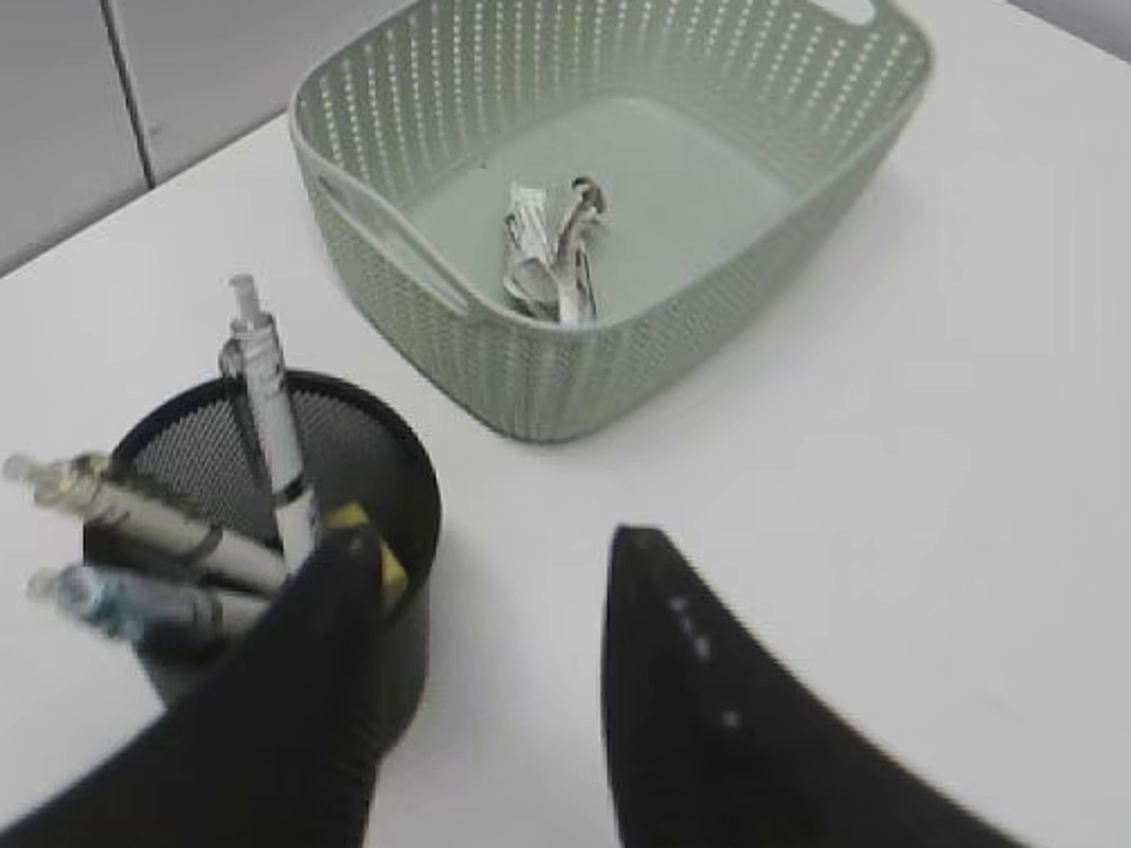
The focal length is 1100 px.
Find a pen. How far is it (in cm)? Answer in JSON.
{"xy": [86, 486], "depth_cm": 24.6}
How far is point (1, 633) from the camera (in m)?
0.350
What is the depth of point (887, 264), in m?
0.454
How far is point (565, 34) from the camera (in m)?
0.480
